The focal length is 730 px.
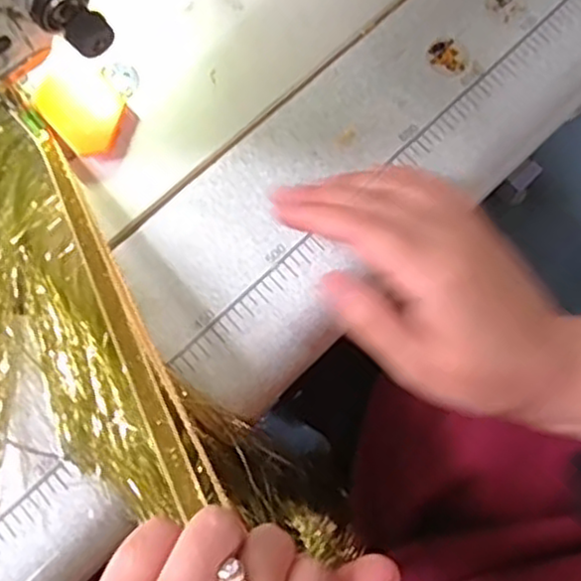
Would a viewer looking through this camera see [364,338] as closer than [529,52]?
Yes

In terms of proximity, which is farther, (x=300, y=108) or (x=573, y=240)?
(x=573, y=240)

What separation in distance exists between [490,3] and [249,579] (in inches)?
13.30

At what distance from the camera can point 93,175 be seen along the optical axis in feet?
1.295

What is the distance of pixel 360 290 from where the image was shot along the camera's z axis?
31.6 cm

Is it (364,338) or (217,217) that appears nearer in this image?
(364,338)

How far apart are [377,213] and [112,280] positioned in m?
0.128

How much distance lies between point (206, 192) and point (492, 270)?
159 mm

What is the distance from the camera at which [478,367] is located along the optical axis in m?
0.312

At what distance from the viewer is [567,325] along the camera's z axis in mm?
327

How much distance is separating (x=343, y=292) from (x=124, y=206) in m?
0.144

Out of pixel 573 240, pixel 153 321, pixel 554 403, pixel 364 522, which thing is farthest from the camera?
pixel 573 240

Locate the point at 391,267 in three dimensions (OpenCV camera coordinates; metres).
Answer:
(0.043, -0.010, 0.312)

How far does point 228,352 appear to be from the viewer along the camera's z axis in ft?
1.231

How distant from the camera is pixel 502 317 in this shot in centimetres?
31.3

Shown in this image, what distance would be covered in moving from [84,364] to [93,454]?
0.043 metres

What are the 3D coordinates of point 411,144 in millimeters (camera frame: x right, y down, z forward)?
(67, -81, 398)

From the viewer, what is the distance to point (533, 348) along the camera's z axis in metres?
0.314

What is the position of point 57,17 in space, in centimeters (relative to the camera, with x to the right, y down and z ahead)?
(-9.2, -10.8, 28.3)

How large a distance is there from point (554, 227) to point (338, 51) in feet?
2.494

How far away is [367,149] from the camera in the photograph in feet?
1.305

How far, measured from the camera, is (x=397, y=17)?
0.414m

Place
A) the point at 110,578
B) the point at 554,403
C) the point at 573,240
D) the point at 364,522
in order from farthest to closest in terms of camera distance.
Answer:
the point at 573,240
the point at 364,522
the point at 554,403
the point at 110,578
